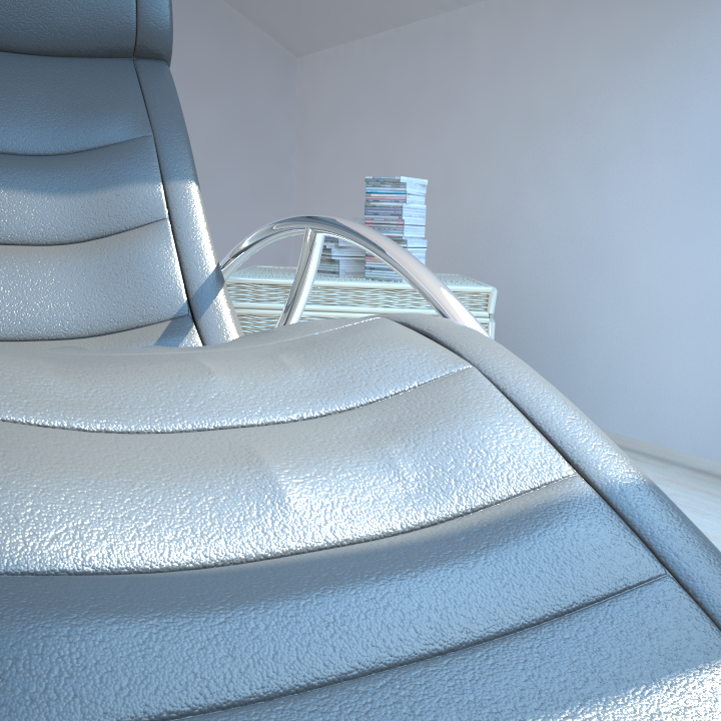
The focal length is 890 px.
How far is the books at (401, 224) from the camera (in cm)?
258.1
